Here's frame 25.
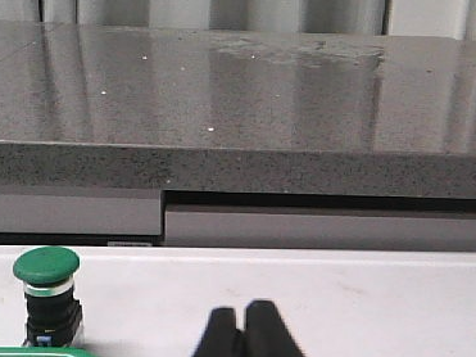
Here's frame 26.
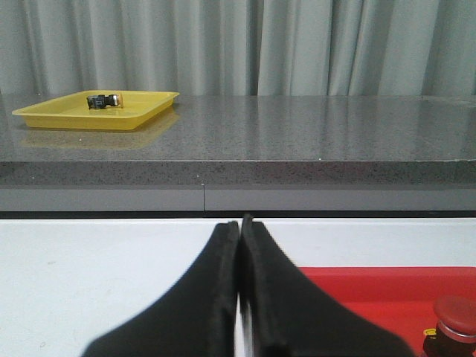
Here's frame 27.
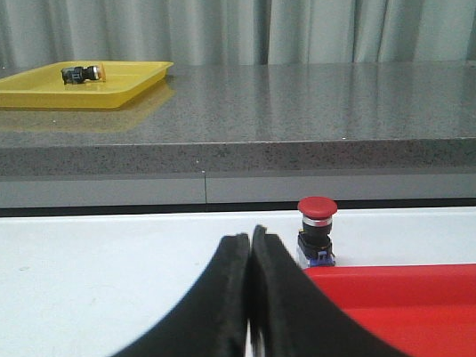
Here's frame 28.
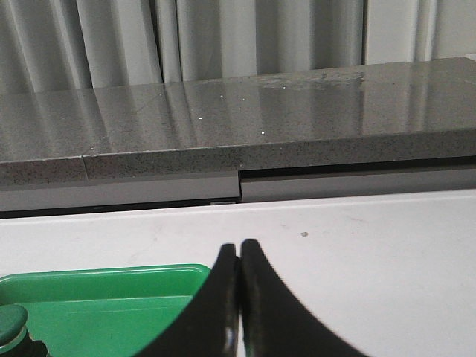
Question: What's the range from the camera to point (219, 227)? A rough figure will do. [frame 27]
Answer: Estimated at 539 millimetres.

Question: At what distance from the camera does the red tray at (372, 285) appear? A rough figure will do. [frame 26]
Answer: I'd say 390 millimetres.

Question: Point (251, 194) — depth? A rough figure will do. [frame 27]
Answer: Roughly 576 millimetres from the viewpoint.

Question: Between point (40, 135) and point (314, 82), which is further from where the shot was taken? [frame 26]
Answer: It would be point (314, 82).

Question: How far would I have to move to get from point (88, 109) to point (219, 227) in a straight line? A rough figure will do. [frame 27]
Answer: roughly 325 millimetres

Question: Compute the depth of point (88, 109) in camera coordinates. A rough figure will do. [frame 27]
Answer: About 708 millimetres from the camera.

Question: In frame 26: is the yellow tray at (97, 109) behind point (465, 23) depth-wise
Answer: nope

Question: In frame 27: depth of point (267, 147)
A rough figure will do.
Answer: 537 millimetres.

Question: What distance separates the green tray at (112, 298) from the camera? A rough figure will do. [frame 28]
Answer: Close to 399 millimetres.

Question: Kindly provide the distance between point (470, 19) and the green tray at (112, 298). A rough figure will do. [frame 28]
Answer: 1121 millimetres

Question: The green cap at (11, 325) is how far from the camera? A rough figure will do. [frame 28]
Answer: It's 271 millimetres away.

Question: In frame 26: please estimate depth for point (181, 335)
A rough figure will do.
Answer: I'd say 61 millimetres.

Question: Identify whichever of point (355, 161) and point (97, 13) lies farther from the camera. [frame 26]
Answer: Point (97, 13) lies farther out.

